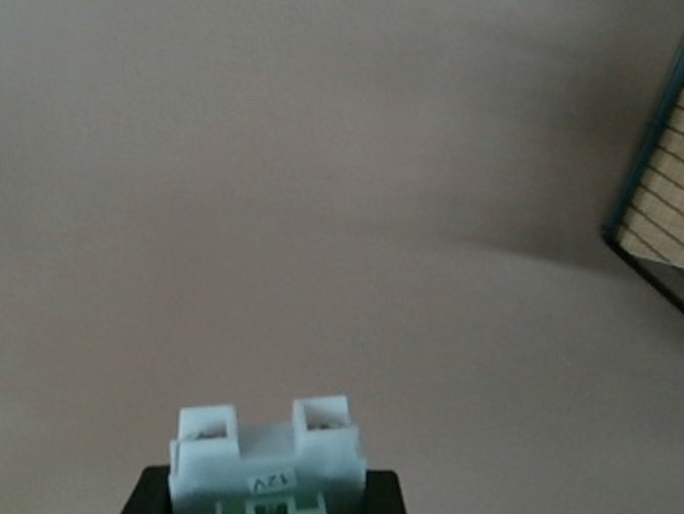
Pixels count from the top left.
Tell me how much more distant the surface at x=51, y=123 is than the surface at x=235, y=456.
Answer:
0.295 m behind.
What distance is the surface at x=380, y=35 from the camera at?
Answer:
That's 0.430 m.
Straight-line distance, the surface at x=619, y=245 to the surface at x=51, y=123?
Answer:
~0.354 m
